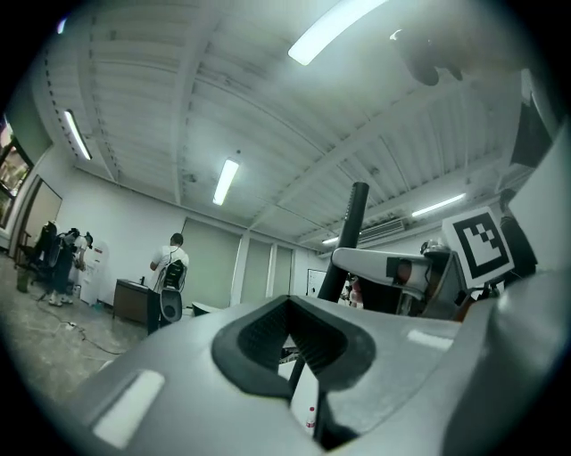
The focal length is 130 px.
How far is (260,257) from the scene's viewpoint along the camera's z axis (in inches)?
159.48

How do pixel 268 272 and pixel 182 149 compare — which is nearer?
pixel 182 149

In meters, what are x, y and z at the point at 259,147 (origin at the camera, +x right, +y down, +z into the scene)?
(-0.402, -1.162, 1.734)

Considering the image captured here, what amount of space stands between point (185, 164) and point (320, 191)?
259.9 cm

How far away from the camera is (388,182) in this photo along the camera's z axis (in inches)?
81.37

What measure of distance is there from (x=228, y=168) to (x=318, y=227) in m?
2.905

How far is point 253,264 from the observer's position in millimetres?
3845

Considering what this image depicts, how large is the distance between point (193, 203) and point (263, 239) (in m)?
2.300

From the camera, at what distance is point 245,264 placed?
145.51 inches

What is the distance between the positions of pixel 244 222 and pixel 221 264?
1322 mm

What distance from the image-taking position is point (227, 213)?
3.508 m

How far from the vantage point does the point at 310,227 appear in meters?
3.928

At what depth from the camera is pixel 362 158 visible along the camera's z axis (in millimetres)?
1741

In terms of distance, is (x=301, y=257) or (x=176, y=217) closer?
(x=176, y=217)

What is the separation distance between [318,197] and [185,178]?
2783 millimetres

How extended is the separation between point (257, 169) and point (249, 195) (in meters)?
0.773

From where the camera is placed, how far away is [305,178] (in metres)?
2.052

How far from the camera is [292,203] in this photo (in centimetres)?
292.2

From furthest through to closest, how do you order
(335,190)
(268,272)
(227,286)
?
(268,272) → (227,286) → (335,190)

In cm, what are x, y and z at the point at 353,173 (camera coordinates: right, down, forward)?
(111.1, -92.4, 202.4)

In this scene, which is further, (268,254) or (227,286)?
(268,254)

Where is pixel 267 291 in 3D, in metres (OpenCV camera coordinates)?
(-0.598, 1.900, 3.767)

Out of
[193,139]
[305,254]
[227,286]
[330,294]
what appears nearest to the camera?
[330,294]
